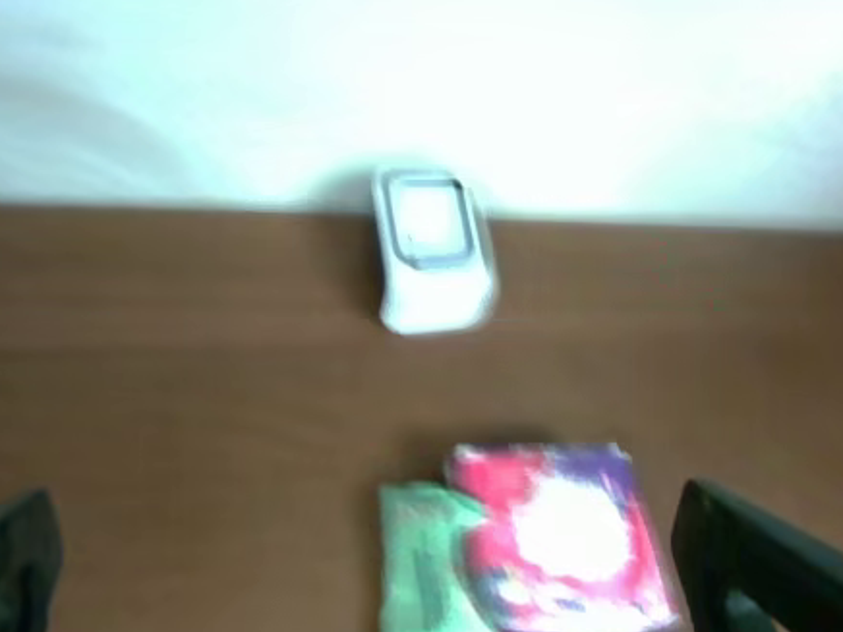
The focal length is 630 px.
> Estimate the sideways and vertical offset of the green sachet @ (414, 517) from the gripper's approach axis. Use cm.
It's 3.0 cm right and 25.5 cm down.
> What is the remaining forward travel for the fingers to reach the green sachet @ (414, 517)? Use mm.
The green sachet @ (414, 517) is 252 mm ahead.
